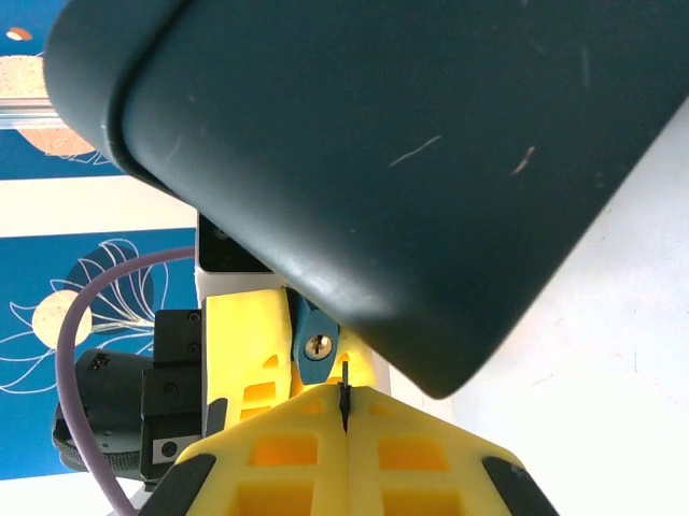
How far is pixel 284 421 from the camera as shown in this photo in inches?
2.93

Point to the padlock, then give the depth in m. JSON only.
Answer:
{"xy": [305, 349], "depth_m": 0.121}

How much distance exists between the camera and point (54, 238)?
76.3 cm

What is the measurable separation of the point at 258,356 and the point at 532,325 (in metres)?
0.184

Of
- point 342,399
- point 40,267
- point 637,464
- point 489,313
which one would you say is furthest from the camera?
point 40,267

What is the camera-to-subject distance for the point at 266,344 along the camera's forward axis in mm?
121

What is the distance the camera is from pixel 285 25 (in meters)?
0.055

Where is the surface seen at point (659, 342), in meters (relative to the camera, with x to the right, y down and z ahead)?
(0.118, 0.032, 0.156)

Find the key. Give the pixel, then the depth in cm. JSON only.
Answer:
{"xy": [345, 387], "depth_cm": 8.9}

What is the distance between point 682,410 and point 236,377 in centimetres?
15.5

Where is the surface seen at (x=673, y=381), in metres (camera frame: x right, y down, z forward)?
(0.120, 0.045, 0.151)

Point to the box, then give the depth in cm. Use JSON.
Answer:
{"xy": [431, 160], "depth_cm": 5.4}

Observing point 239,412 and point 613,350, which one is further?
point 613,350

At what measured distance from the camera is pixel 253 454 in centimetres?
6.7

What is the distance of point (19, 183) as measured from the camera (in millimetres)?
773

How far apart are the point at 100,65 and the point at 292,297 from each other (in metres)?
0.078

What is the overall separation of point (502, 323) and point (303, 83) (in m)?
0.041

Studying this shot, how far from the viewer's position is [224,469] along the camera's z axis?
6.1 cm

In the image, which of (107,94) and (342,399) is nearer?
(107,94)

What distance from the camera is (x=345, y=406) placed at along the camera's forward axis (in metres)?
0.080
